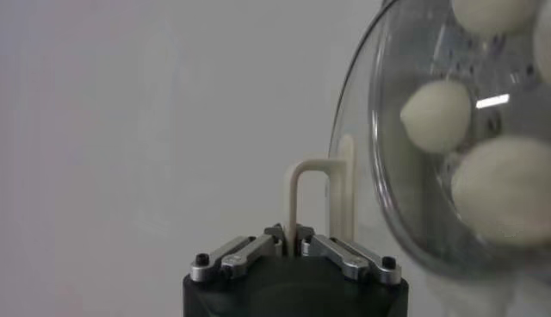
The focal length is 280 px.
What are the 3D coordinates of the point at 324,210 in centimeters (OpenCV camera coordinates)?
(8.8, 9.4, 52.7)

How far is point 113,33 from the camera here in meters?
0.539

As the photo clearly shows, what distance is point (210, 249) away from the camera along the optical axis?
1.731 ft

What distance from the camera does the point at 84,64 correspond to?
54.0 cm

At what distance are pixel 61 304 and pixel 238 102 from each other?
0.501 meters

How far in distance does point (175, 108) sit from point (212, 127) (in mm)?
79

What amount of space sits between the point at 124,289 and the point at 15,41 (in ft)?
1.691

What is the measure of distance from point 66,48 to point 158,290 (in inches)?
19.47

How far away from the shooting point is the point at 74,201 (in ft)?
1.741

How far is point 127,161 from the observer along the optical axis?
0.534 meters

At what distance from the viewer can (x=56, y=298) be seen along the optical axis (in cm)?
52.2

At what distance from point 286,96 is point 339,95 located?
3.93 inches

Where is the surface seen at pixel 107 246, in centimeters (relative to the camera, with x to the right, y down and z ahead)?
(-31.9, 16.3, 52.8)

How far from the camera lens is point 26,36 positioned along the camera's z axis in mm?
541

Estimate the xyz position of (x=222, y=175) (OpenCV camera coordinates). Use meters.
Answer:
(-0.102, 0.029, 0.532)

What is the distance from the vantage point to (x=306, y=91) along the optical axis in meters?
0.534

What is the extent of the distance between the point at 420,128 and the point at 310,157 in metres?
0.270

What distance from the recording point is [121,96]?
53.8cm
